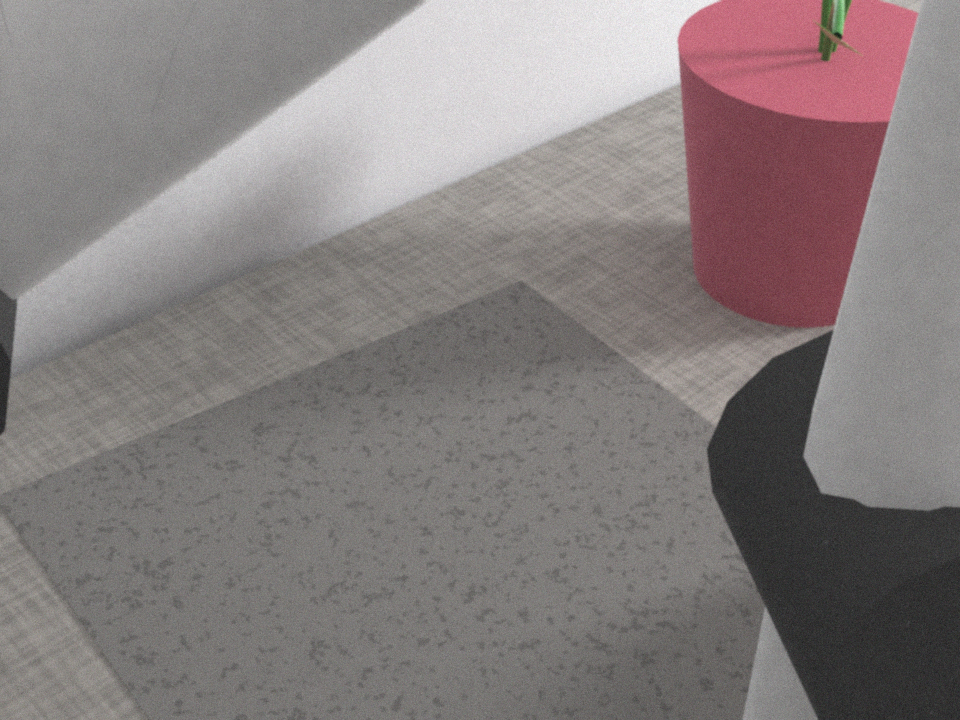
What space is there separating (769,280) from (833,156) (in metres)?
0.077

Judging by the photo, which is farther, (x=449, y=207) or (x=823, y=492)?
(x=449, y=207)

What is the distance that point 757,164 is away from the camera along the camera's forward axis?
627 millimetres

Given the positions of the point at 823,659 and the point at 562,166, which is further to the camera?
the point at 562,166

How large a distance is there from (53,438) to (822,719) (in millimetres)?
389

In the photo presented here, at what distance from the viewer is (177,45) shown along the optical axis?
232 millimetres

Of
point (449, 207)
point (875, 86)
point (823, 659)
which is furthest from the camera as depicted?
point (449, 207)

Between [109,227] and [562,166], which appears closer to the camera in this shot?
[109,227]

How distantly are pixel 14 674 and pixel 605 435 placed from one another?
25.3cm

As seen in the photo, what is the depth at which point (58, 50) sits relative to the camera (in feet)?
0.765

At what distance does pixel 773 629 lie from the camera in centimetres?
35.8

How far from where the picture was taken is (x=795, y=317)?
680mm

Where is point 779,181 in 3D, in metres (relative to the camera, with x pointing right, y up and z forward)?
(0.128, 0.076, 0.627)

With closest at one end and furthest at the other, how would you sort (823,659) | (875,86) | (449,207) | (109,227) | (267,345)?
(109,227)
(823,659)
(875,86)
(267,345)
(449,207)

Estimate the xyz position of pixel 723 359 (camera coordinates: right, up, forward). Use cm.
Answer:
(11.0, 0.0, 66.4)

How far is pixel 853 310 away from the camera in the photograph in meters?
0.303

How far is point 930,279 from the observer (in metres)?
0.279

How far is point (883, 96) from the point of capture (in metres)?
0.616

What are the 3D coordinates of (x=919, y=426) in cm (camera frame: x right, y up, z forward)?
(8.9, -1.3, 29.6)

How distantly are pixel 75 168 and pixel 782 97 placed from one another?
42.3 cm

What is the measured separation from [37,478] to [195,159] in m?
0.371

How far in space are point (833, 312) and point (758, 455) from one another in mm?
353

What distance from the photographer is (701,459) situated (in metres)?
0.609
